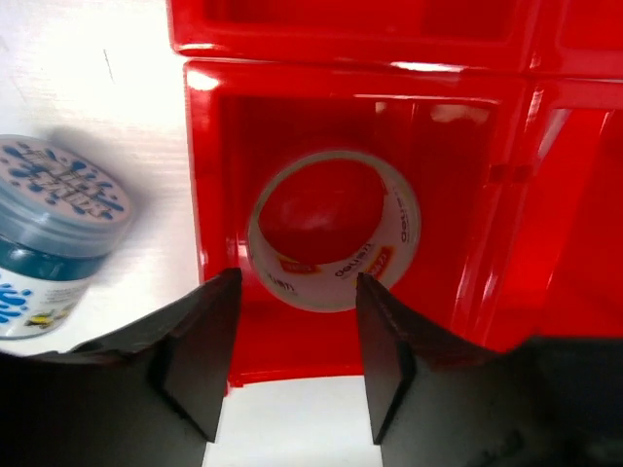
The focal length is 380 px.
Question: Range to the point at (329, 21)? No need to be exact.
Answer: It's 7 in away.

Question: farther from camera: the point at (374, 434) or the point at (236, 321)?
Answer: The point at (236, 321) sits farther back.

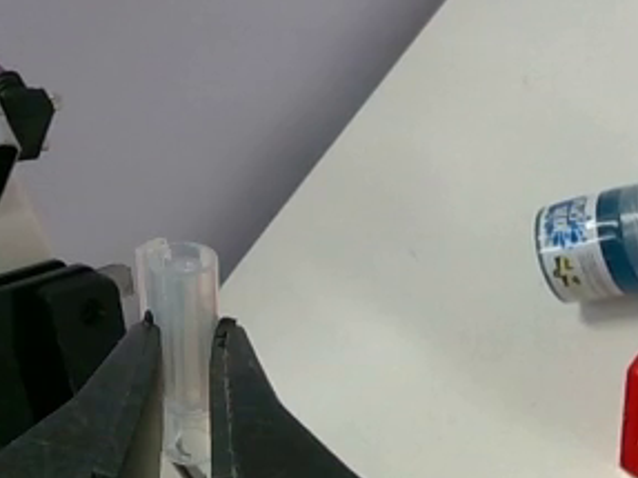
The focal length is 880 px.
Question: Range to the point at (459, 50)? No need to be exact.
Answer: It's 32 in away.

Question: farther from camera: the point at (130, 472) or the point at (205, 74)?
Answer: The point at (205, 74) sits farther back.

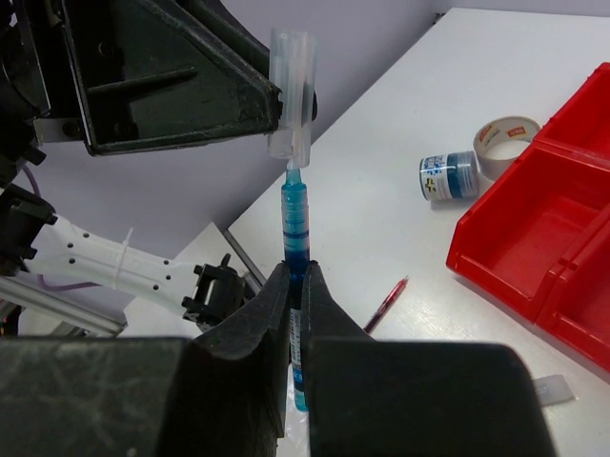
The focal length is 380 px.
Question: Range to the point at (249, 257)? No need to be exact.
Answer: It's 28 in away.

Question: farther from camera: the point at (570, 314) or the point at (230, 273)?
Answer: The point at (230, 273) sits farther back.

